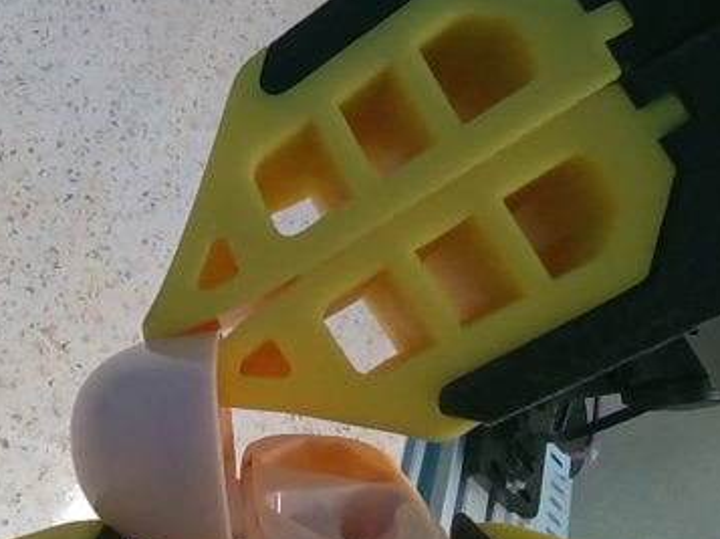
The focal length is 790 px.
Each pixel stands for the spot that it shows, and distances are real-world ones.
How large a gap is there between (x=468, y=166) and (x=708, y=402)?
1.287 feet

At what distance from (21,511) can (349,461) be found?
203 millimetres

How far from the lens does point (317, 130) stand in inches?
3.56

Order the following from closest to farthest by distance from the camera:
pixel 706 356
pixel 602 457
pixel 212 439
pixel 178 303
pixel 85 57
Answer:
pixel 212 439, pixel 178 303, pixel 706 356, pixel 85 57, pixel 602 457

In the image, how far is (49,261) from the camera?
283 millimetres

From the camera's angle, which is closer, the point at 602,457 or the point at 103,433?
the point at 103,433

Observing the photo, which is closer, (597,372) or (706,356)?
(597,372)

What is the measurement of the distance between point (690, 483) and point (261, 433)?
52.7cm

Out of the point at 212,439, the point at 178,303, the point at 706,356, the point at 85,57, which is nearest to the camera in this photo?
the point at 212,439

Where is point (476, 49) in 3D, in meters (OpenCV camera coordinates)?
(0.013, -0.025, 0.091)

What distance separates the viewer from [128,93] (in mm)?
334

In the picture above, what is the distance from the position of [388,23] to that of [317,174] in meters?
0.020

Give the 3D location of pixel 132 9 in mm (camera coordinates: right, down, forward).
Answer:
(-104, -118, 348)

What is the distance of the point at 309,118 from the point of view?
0.090 metres

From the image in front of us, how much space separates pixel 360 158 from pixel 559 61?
2.3cm

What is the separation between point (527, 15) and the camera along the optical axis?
85 millimetres

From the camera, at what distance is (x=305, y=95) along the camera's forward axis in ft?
0.297

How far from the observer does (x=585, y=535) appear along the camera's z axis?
0.557 metres

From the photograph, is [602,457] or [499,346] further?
[602,457]

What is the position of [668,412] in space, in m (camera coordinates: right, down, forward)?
(0.274, 0.128, 0.731)

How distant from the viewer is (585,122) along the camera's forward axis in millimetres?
84

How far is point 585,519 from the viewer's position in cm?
56.1

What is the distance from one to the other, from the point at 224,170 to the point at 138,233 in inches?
9.41
